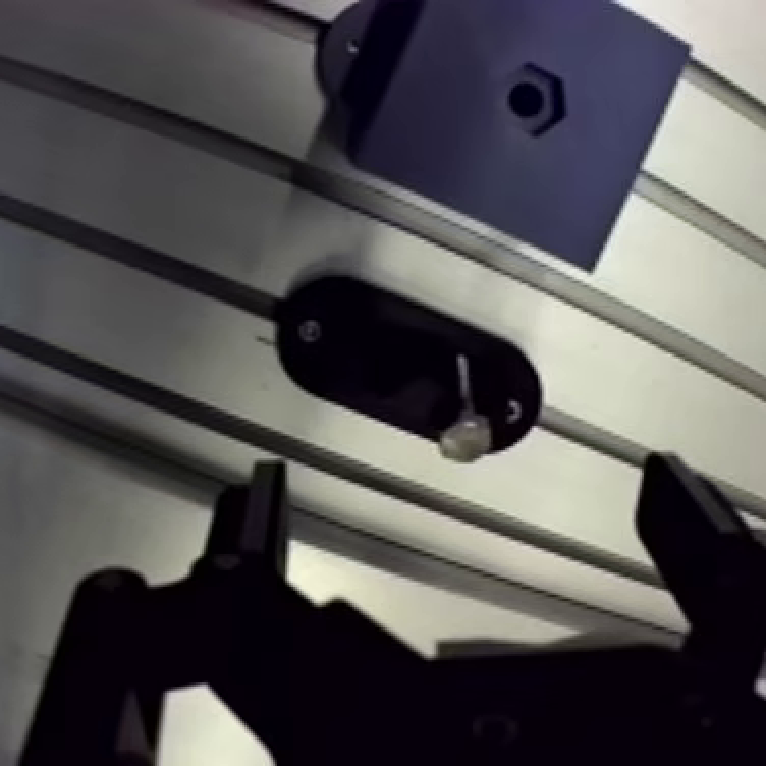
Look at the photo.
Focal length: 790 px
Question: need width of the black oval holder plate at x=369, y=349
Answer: 4.4 cm

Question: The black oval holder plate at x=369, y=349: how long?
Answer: 10.4 cm

